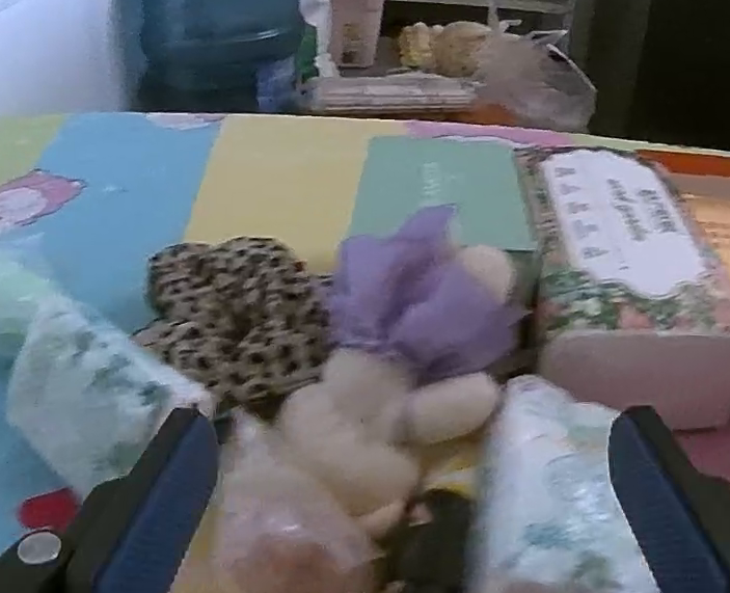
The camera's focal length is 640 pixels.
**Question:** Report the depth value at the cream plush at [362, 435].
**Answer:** 0.19 m.

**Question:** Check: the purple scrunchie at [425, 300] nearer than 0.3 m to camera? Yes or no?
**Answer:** Yes.

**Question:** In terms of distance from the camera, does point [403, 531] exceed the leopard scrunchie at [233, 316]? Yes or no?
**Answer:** No.

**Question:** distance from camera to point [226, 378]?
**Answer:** 0.22 m.

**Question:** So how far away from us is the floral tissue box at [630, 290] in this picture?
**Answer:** 0.21 m.

